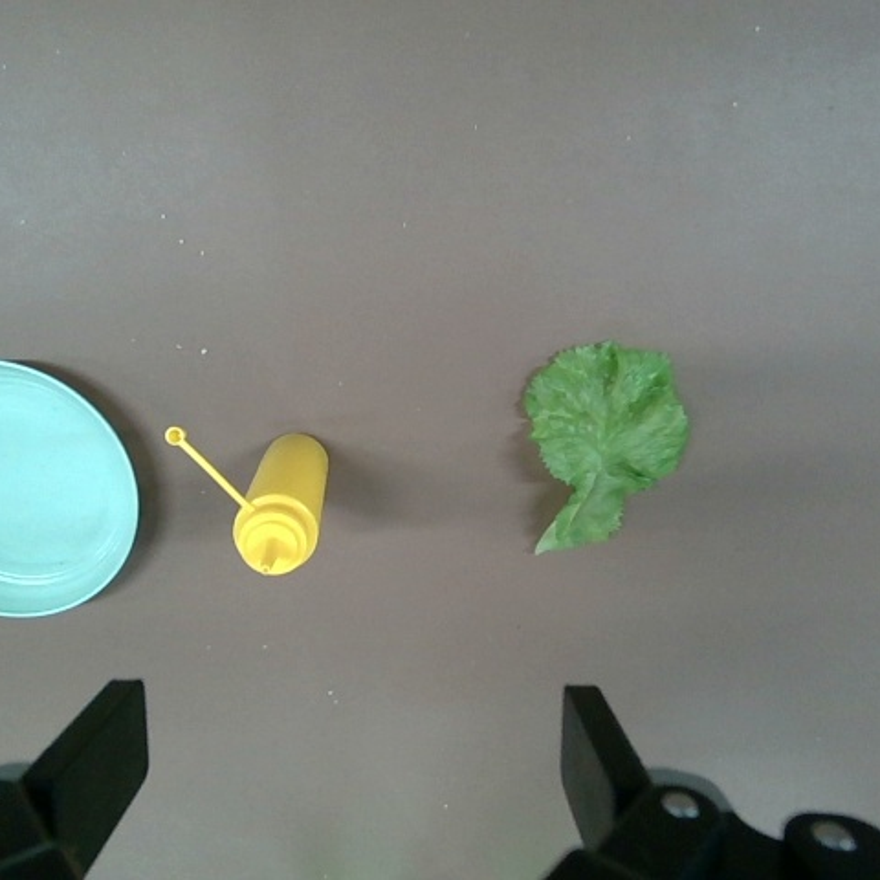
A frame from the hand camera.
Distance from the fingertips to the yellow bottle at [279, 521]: 9.1 inches.
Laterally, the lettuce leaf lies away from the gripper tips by 6.3 inches right.
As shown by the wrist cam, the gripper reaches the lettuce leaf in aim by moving up.
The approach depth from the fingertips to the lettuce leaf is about 14.0 inches.
